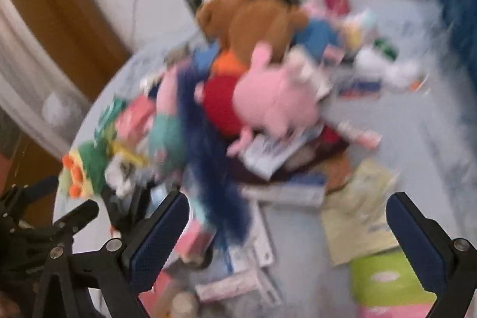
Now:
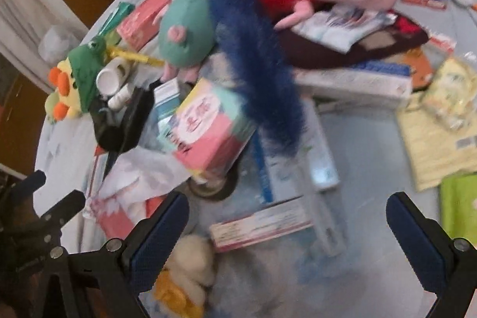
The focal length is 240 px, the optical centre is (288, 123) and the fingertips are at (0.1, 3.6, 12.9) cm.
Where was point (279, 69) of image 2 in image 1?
[228, 188]
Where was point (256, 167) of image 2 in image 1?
[222, 249]
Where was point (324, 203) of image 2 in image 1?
[265, 275]
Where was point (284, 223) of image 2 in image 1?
[242, 286]
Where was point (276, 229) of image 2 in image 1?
[237, 289]
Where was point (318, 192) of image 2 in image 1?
[261, 268]
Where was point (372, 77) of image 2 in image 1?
[293, 190]
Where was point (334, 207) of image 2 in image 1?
[272, 277]
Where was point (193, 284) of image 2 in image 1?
out of view
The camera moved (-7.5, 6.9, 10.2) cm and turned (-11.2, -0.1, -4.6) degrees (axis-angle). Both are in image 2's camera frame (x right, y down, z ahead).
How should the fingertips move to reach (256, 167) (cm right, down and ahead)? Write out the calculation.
Same point in image 1: (222, 249)
Lens distortion: too large to triangulate
Depth by eye: about 22.9 cm
Right of the camera = (x - centre x) * depth / focal length = (256 - 288) * 22.9 / 240 = -3.1 cm
Down from the camera = (y - centre y) * depth / focal length = (167 - 123) * 22.9 / 240 = 4.2 cm
From the fingertips = (right, down, depth) - fingertips = (-3.1, 4.2, 22.9) - (0.1, 3.6, 12.9) = (-3.2, 0.6, 10.0) cm
Between the fingers? no
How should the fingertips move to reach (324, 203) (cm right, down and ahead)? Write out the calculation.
Same point in image 1: (265, 275)
Lens distortion: too large to triangulate
Depth by eye: about 20.0 cm
Right of the camera: about 3.2 cm
Down from the camera: about 7.0 cm
From the fingertips = (right, down, depth) - fingertips = (3.2, 7.0, 20.0) - (0.1, 3.6, 12.9) = (3.1, 3.4, 7.1) cm
Between the fingers? no
